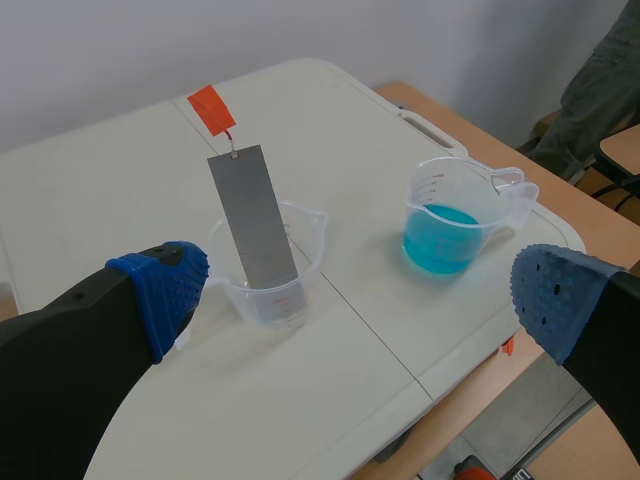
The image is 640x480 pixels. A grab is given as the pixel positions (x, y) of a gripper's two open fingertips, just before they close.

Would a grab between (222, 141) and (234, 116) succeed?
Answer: Yes

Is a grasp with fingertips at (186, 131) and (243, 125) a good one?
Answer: Yes

